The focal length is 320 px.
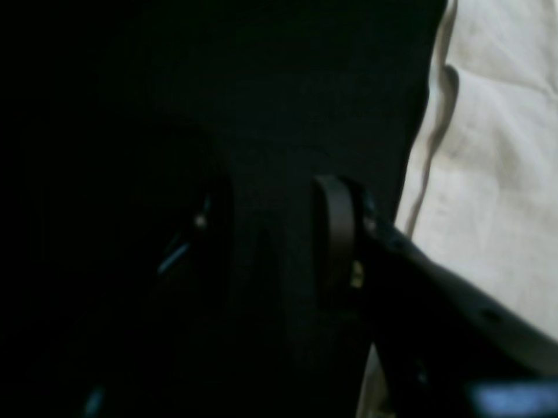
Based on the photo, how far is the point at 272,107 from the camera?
0.15 meters

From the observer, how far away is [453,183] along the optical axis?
0.15 meters

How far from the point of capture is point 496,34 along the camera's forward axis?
166 millimetres

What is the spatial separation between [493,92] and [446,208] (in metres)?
0.07

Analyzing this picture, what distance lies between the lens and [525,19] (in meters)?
0.17

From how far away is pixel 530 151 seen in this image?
6.02 inches

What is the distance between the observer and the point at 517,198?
0.15m

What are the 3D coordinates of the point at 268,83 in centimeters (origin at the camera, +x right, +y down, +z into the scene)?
(-0.5, -5.9, 14.8)

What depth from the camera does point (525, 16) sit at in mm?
168

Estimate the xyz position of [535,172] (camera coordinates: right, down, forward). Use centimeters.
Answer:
(12.3, -1.7, 15.1)

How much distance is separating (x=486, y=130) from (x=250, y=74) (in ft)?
0.38

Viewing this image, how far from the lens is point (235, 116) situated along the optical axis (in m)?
0.15

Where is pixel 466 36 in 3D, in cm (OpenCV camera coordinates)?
(9.8, -9.0, 16.4)

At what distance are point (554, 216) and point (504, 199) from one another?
0.03m

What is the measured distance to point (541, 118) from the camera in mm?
161

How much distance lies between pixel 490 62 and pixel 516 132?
0.04 m

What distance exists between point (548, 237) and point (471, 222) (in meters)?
0.04

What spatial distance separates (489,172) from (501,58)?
2.63 inches
